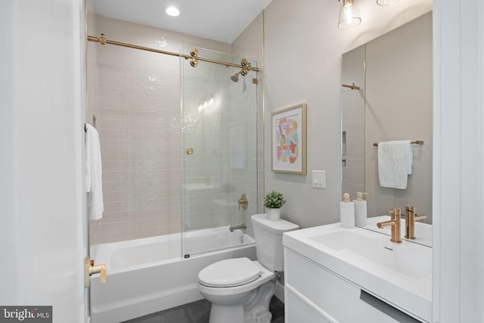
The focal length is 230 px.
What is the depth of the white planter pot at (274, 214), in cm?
193.8
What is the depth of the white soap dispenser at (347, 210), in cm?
139.5
